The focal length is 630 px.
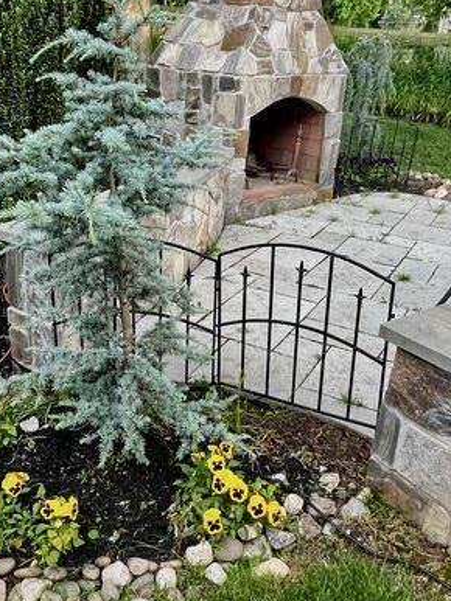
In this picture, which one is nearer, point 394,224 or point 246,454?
point 246,454

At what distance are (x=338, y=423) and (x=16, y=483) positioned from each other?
1309 millimetres

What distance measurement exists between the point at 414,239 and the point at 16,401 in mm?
3541

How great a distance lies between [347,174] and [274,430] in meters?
4.58

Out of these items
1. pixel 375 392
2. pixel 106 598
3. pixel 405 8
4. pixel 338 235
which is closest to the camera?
pixel 106 598

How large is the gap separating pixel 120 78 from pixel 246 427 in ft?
4.66

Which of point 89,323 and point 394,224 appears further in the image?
point 394,224

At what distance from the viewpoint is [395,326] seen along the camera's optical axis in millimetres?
2112

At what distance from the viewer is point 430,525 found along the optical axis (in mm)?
2132

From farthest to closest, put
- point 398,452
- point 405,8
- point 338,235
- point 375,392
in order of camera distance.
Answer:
point 405,8
point 338,235
point 375,392
point 398,452

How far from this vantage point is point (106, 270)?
1.97m

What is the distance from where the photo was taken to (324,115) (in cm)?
560

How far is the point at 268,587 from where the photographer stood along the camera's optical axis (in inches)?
73.8

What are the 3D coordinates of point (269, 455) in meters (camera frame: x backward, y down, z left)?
(-2.39, 0.59, -0.17)

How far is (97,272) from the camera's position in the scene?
194 cm

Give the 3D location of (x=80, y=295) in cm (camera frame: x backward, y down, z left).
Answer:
(-199, -1, 47)

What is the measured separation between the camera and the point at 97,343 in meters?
2.12

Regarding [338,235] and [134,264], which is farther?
[338,235]

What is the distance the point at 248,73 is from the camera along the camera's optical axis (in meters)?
4.70

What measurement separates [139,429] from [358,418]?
0.99 meters

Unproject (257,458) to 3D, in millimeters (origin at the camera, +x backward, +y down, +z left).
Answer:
(-2348, 593, -117)

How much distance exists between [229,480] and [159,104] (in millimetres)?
1196

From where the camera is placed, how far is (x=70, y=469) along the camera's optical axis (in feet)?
7.10
